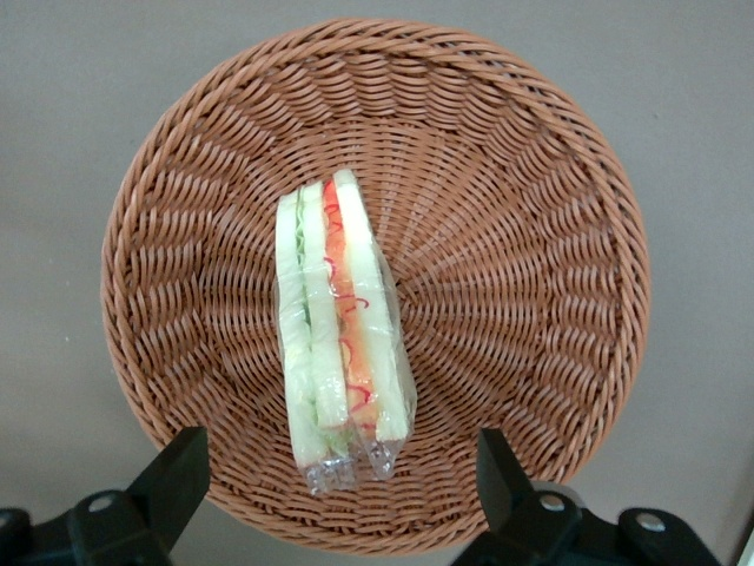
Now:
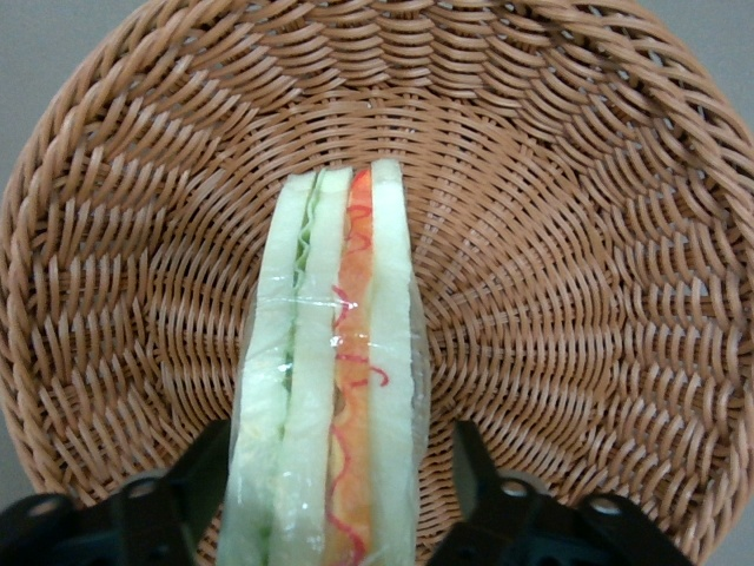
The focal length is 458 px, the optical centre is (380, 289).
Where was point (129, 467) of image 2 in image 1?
[216, 428]
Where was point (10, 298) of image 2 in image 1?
[118, 320]
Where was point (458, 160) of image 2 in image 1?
[394, 158]
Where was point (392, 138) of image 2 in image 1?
[345, 154]
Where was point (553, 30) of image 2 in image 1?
[424, 61]
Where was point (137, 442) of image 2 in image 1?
[217, 412]
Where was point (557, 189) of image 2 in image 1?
[468, 160]
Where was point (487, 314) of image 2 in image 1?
[440, 259]
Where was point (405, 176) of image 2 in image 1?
[359, 177]
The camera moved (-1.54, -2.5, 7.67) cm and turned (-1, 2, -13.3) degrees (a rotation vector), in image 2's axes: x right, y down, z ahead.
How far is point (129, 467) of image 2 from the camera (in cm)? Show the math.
Match in image 1: (216, 428)
Lens distortion: small
With the camera's turn undone = (216, 428) rotated by (1, -2, 13.3) degrees = (172, 378)
Disparity in y = 378 − 467 = -89 px
Pixels from centre = 378 − 289 = 89 px
Depth = (focal length × move down − pixels from centre × move ahead) / disparity = (458 × (-2.5) − 89 × 7.67) / (-89) = (-1145 − 682.63) / (-89) = -1827.63 / (-89) = 20.5 cm
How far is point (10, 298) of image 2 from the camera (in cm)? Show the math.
Match in image 1: (118, 320)
Lens distortion: small
With the camera's turn undone = (118, 320) rotated by (1, -2, 13.3) degrees = (97, 248)
Disparity in x = 97 − 10 = 87 px
Pixels from centre = 97 − 380 = -283 px
Depth = (focal length × move right − pixels from centre × move ahead) / disparity = (458 × (-1.54) − (-283) × 7.67) / 87 = (-705.32 − (-2170.61)) / 87 = 1465.29 / 87 = 16.8 cm
